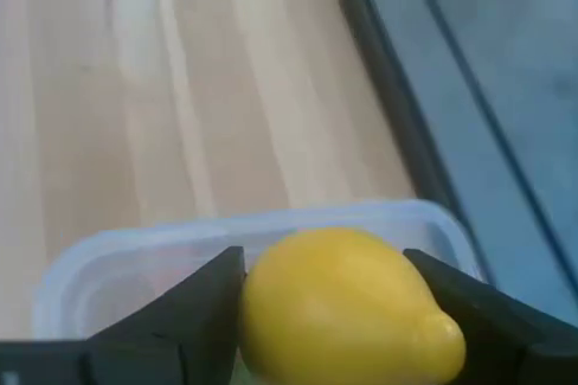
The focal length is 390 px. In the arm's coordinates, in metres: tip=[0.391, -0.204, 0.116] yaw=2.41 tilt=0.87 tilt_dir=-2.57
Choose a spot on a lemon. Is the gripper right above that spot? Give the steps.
Lemon: at (352, 341)
Spot straight below the gripper: (325, 277)
Offset right in the image ≈ -0.006 m, ignoring height (the point only appears right of the landing spot because of the viewpoint)
Offset up in the image ≈ -0.022 m
Image right, in the arm's axes = (cos(yaw), sin(yaw)) = (cos(2.41), sin(2.41)) = (-0.744, 0.668)
Image up, in the arm's axes = (-sin(yaw), cos(yaw)) = (-0.668, -0.744)
Move = offset right × image right + offset up × image up = -0.006 × (-0.744, 0.668) + (-0.022) × (-0.668, -0.744) = (0.019, 0.012) m
Goal = tip + move = (0.391, -0.204) + (0.019, 0.012) = (0.410, -0.192) m
Length of the move = √(0.019² + 0.012²) = 0.022 m
Lined up (within 0.02 m)? 0.022 ≥ 0.02, so no
